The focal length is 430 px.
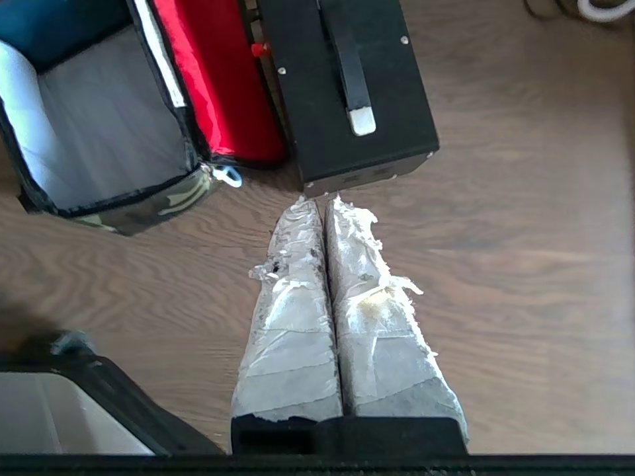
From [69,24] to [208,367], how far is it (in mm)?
525

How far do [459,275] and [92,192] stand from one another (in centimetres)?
55.5

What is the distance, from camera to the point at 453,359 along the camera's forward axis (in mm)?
621

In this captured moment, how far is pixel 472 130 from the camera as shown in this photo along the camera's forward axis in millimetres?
649

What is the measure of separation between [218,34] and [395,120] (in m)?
0.300

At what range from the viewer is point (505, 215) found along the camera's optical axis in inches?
25.17

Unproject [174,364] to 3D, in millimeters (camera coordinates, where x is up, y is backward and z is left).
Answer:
(-186, -605, 210)

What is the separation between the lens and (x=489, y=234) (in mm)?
636

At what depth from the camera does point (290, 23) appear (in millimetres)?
513

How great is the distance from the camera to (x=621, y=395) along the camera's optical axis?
632 millimetres

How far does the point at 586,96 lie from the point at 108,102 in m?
0.722

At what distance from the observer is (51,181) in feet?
1.608

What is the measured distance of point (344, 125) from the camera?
1.638 ft

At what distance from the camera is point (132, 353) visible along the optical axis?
604mm

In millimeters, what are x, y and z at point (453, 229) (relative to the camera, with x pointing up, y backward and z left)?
(12, -635, -196)

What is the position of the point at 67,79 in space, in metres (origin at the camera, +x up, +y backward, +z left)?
(0.247, -0.628, 0.389)

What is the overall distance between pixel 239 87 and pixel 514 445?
25.04 inches

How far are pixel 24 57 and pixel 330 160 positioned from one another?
0.470 metres
